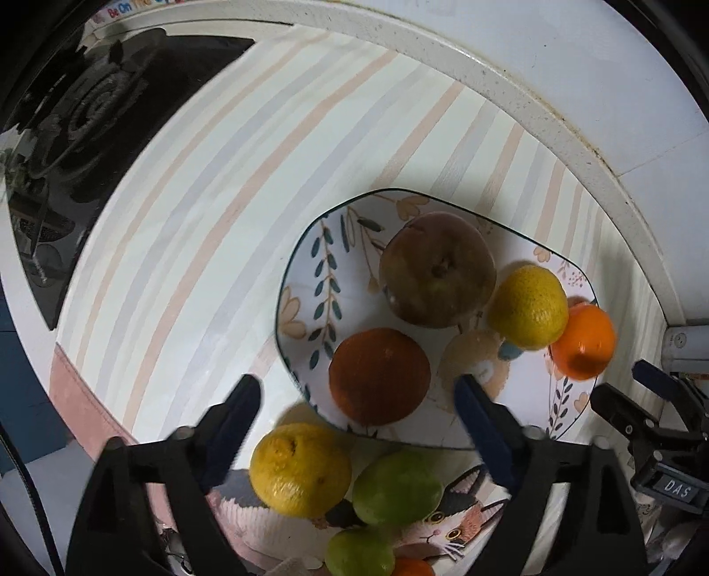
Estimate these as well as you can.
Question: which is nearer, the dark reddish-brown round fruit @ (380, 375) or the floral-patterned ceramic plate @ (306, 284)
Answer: the dark reddish-brown round fruit

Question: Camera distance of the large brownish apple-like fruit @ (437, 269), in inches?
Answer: 5 inches

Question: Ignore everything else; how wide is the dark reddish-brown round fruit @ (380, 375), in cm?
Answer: 5 centimeters

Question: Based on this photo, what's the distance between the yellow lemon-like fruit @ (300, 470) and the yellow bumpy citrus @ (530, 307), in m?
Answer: 0.16 meters

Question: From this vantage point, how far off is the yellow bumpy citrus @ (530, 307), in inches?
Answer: 5 inches

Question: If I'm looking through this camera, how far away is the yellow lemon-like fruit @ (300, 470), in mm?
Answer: 119 millimeters

